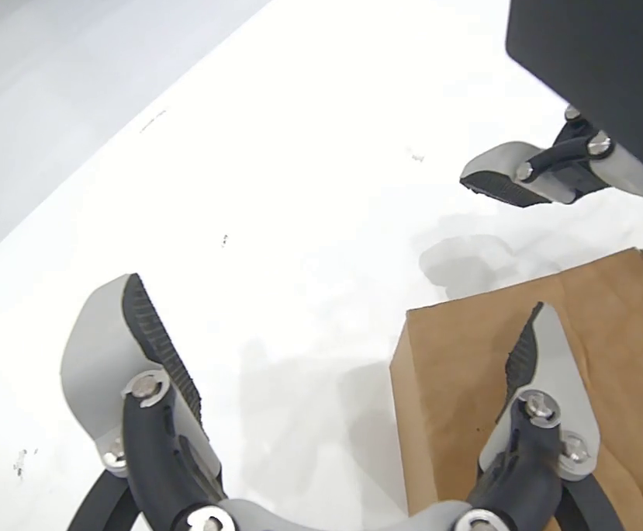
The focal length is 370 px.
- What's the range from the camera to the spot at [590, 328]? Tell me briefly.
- Approximately 11.4 cm.
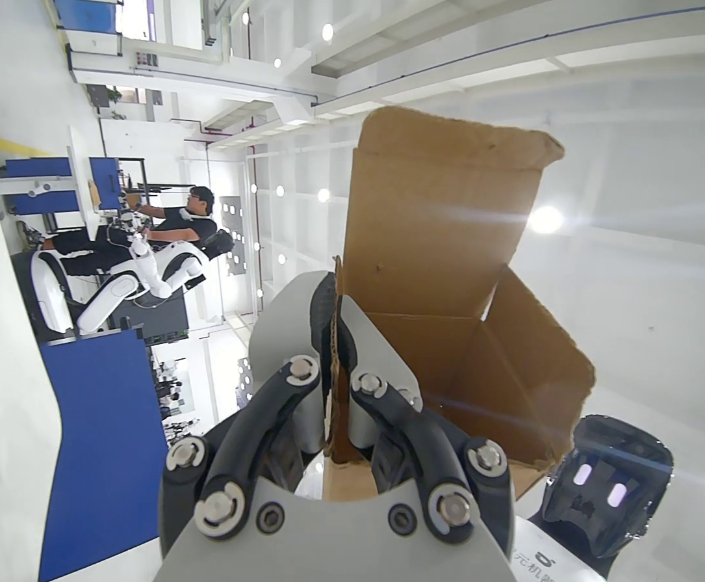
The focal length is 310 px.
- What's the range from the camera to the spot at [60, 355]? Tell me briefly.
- Approximately 75.5 cm.
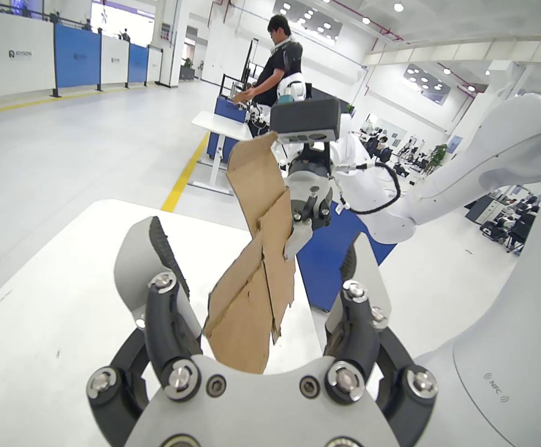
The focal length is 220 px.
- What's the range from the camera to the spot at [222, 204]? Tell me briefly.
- Approximately 222.2 cm.
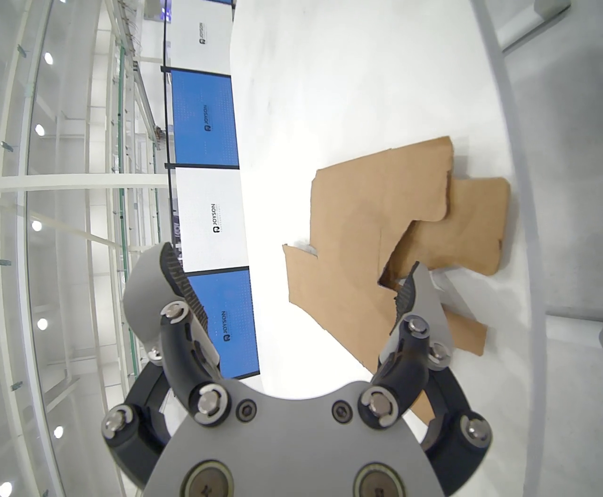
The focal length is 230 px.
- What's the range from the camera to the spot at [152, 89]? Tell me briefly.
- Approximately 479.3 cm.
